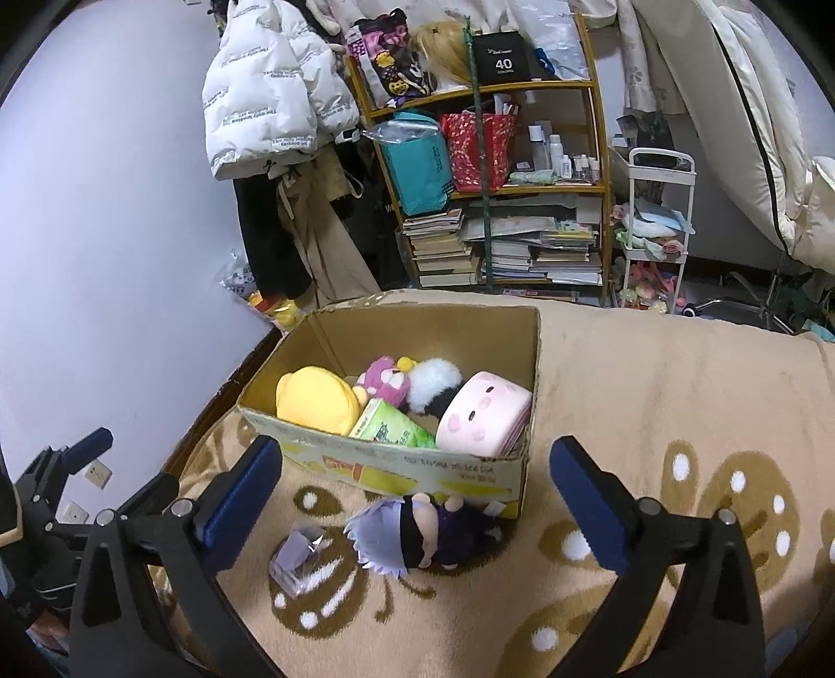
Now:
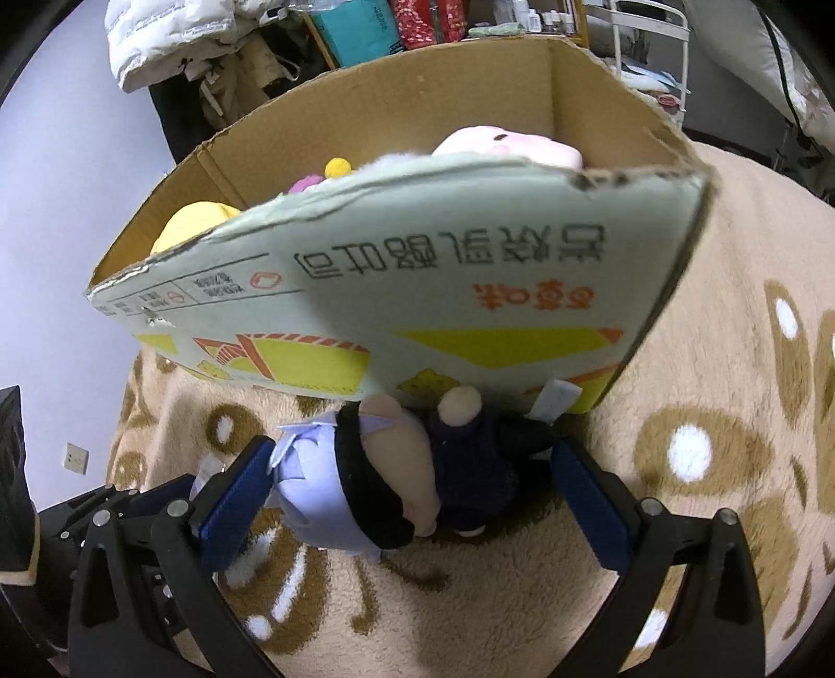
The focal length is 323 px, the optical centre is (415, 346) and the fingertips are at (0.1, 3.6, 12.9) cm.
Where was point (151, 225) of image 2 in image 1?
[279, 367]
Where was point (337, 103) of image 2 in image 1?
[408, 321]
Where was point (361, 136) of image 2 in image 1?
[420, 344]
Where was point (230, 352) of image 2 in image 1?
[342, 466]
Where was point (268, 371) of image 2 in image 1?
[358, 478]
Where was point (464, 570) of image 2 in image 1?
[444, 588]
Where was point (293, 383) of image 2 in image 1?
[367, 484]
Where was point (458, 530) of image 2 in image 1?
[443, 564]
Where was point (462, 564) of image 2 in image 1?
[443, 585]
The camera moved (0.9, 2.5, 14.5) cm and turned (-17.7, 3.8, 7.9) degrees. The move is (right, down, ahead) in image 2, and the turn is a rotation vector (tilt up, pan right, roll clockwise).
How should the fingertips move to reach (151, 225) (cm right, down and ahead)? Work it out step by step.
In image 1: (279, 367)
Lens distortion: too large to triangulate
Depth by eye ≈ 14.2 cm
Right of the camera ≈ -16.8 cm
Down from the camera ≈ -7.7 cm
From the fingertips = (right, down, depth) - fingertips = (-16.8, -7.7, 14.2) - (0.1, 3.6, 12.9) = (-16.9, -11.3, 1.3) cm
Is that point where the fingertips would close? no
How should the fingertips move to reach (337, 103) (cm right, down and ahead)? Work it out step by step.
In image 1: (408, 321)
Lens distortion: too large to triangulate
Depth by eye ≈ 14.1 cm
Right of the camera ≈ -4.4 cm
Down from the camera ≈ -13.8 cm
From the fingertips = (right, down, depth) - fingertips = (-4.4, -13.8, 14.1) - (0.1, 3.6, 12.9) = (-4.5, -17.4, 1.2) cm
Is that point where the fingertips would close? no
